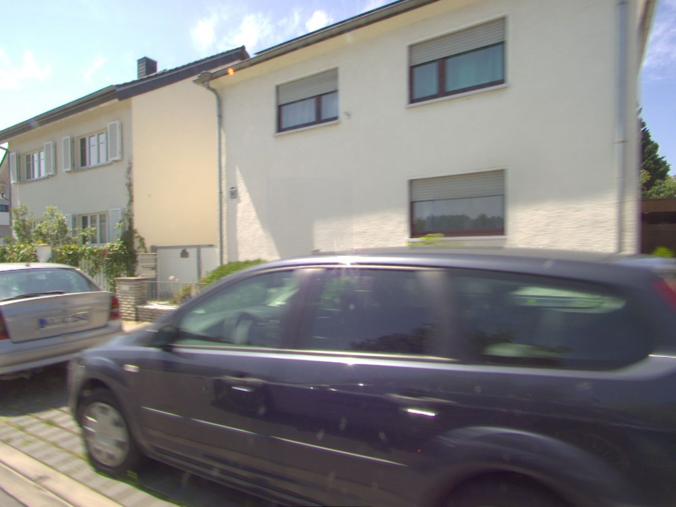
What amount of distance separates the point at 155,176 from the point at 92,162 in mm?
3252

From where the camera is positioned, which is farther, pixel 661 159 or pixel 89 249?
pixel 661 159

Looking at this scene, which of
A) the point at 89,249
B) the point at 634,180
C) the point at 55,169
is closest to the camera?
the point at 634,180

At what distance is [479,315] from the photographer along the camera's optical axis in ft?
9.31

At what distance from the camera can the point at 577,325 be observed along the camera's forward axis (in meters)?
2.72

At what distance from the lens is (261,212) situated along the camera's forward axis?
1136 cm

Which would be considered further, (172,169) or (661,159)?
(661,159)

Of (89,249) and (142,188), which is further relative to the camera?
(89,249)

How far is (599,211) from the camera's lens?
24.0 ft

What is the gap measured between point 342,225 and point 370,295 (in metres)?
7.04

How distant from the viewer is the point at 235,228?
1188 centimetres

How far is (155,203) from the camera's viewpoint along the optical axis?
14.7 meters

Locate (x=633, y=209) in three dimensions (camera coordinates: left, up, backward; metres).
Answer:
(-4.89, 0.70, -7.07)

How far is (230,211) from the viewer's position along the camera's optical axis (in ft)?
39.4

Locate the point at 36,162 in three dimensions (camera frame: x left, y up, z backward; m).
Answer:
(13.41, 3.92, -18.07)

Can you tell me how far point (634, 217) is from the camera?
278 inches

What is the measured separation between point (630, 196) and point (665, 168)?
51.1 meters

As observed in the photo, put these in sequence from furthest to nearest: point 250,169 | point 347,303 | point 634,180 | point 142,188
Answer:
1. point 142,188
2. point 250,169
3. point 634,180
4. point 347,303

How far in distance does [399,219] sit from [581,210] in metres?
3.42

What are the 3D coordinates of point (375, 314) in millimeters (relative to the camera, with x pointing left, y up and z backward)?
(-257, -406, -2895)

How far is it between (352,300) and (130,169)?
46.6 feet

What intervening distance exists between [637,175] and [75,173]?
17685mm

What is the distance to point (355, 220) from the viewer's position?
9793 mm
